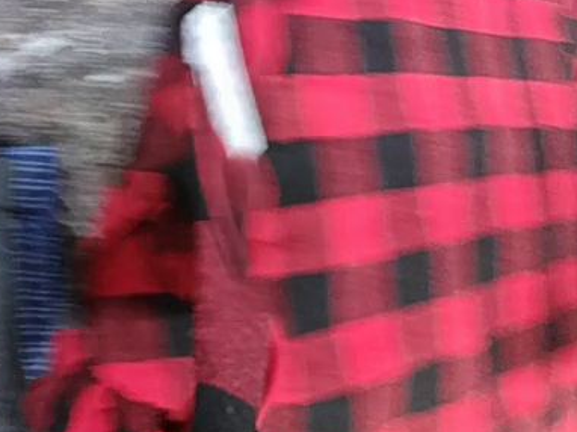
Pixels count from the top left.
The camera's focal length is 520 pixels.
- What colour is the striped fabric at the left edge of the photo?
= Dark blue
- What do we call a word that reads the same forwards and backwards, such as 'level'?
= A palindrome
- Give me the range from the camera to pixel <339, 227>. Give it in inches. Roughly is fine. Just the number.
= 13
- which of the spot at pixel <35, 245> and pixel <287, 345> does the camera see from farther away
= pixel <287, 345>
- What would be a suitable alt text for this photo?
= A blurry close-up of plaid fabric with a white strip near the top, beside some striped fabric on a grey surface.
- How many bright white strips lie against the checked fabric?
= There is one white strip.
